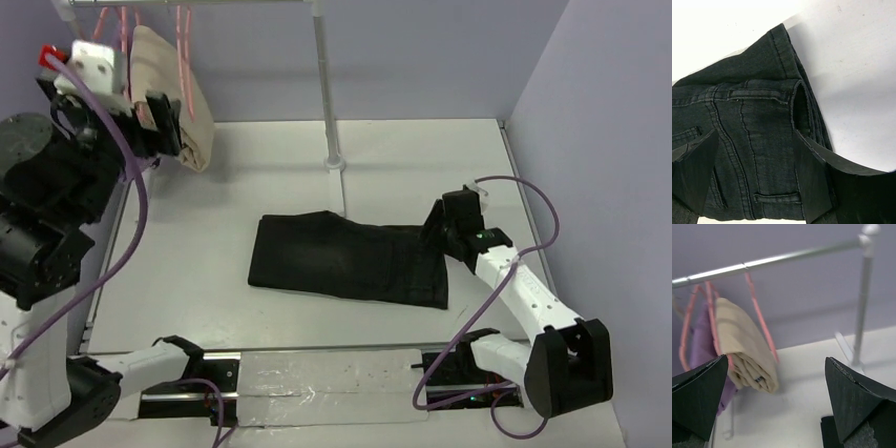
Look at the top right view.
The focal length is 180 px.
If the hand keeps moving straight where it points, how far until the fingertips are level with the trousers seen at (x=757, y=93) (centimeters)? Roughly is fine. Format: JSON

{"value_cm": 4}

